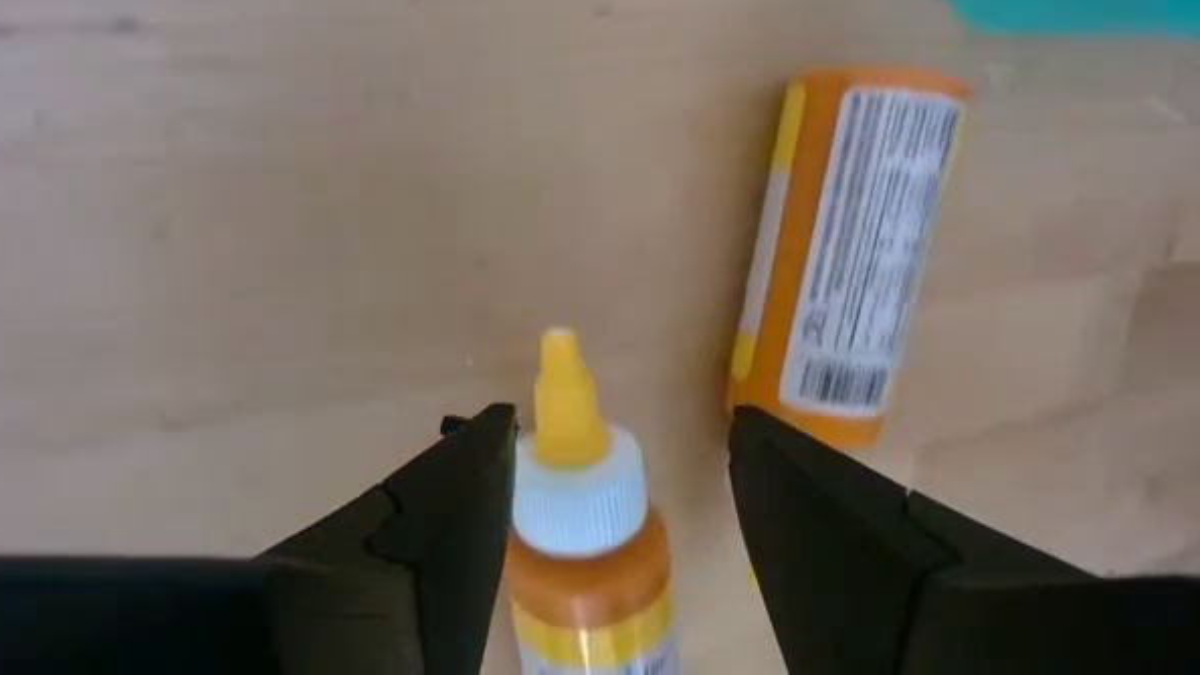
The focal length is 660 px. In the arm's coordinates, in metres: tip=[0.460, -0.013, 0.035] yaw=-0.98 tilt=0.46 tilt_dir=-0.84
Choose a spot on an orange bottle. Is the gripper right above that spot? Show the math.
Orange bottle: pixel (869, 128)
Where the gripper would land: (567, 391)
Gap right in the picture ≈ 0.055 m
Gap up in the picture ≈ 0.048 m
Picture right, in the arm's axes = (cos(yaw), sin(yaw)) = (cos(-0.98), sin(-0.98)) = (0.557, -0.830)
Picture up, in the arm's axes = (-sin(yaw), cos(yaw)) = (0.830, 0.557)
Move = gap right · picture right + gap up · picture up = 0.055 · (0.557, -0.830) + 0.048 · (0.830, 0.557) = (0.070, -0.019) m
New position = tip + move = (0.460, -0.013) + (0.070, -0.019) = (0.530, -0.032) m
Distance to move = √(0.070² + (-0.019)²) = 0.073 m
Lined up (within 0.02 m)? 0.073 ≥ 0.02, so no
